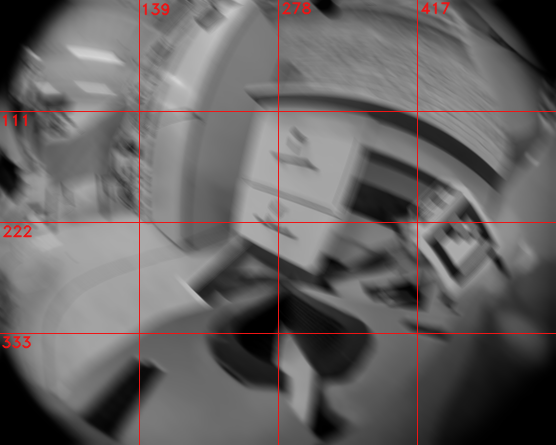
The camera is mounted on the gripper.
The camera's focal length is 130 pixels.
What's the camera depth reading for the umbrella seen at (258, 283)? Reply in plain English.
The camera is 25 cm from the umbrella seen at (258, 283).
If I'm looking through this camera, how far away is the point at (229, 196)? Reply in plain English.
86 cm from the camera.
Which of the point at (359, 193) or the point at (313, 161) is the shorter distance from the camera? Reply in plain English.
The point at (313, 161).
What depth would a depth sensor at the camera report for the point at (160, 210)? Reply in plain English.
Looks like 66 cm.
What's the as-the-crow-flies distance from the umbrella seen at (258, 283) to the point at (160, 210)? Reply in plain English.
80 cm or so.
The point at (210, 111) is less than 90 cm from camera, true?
Yes.
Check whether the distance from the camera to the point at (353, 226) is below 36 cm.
No.
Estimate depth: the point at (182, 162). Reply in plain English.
That's 48 cm.
